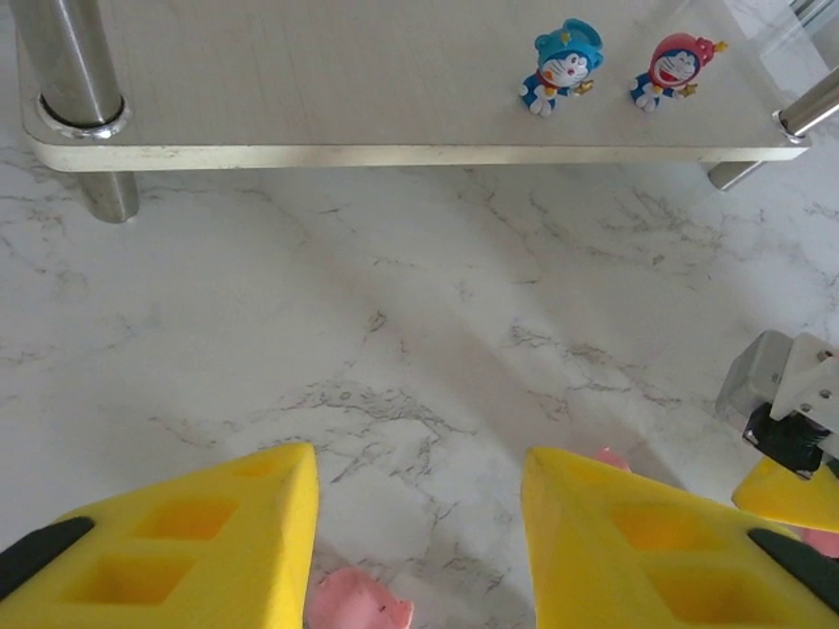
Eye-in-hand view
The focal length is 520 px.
- fingers -> the blue toy at <564, 67>: lateral, vertical, depth?
- right: 70mm, up: 53mm, forward: 221mm
- What direction, left or right, puts the gripper in line with the red toy at <675, 72>?
- right
- If the end effector travels 200mm straight along where it's pointed, does it stop short of the red toy at <675, 72>?
- yes
